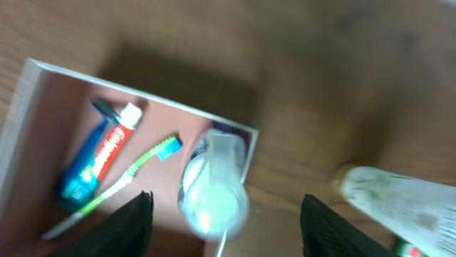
Hooking the box seen at (53, 118) and towing it leftward across the picture would take it which way, away from the centre or toward the centre?
=> Away from the centre.
For the shortest reach from an image edge to the box seen at (53, 118), should the arm enter from the right or left edge?
=> Left.
In the picture, is moving to the frosted cap seen at (132, 113) from the centre a move towards or away from the right edge?
=> Away from.
